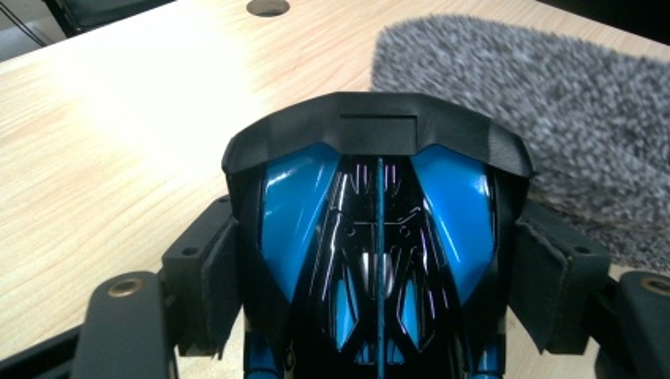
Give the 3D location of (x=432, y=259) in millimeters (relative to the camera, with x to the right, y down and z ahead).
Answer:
(21, 15, 75)

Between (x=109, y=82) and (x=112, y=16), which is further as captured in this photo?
(x=112, y=16)

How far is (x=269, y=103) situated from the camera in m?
0.289

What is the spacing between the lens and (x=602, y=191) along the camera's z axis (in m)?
0.090

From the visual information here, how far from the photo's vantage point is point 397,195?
7.6cm

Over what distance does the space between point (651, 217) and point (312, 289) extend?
0.094 m

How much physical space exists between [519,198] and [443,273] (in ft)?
0.081

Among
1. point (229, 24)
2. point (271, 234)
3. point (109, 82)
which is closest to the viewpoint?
point (271, 234)

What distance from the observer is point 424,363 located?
0.247 feet

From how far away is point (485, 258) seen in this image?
7.6cm

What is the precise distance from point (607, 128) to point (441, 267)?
0.060 metres

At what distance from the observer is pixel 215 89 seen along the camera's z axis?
29.9cm

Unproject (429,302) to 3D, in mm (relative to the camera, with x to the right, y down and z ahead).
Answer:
(21, 25, 75)

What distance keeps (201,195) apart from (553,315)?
212 mm

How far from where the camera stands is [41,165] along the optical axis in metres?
0.241

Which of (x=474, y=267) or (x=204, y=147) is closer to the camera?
(x=474, y=267)

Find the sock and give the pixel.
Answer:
(545, 119)

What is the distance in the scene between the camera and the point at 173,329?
0.205ft
